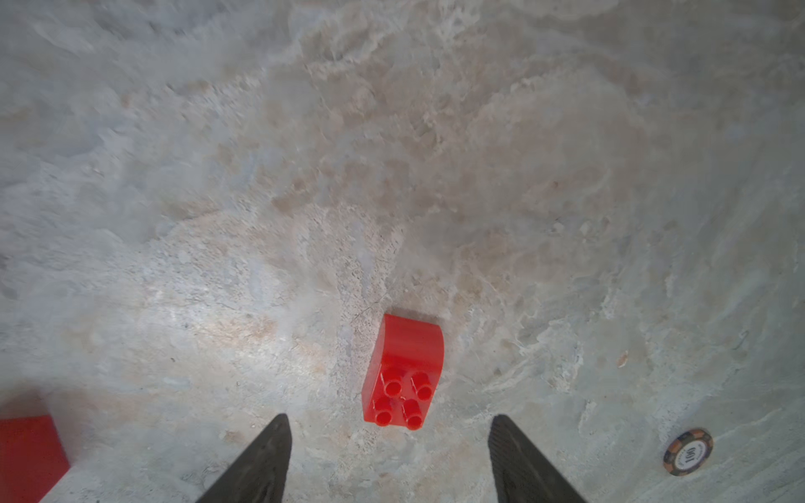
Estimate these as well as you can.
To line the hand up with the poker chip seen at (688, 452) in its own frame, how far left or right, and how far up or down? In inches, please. Aligning the claw with the poker chip seen at (688, 452) in the gripper frame takes 9.2 inches right and 5.3 inches down.
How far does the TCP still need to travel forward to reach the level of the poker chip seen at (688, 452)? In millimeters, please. It's 77 millimeters.
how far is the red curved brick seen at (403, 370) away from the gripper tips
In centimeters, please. Around 4.3 centimeters to the red curved brick seen at (403, 370).
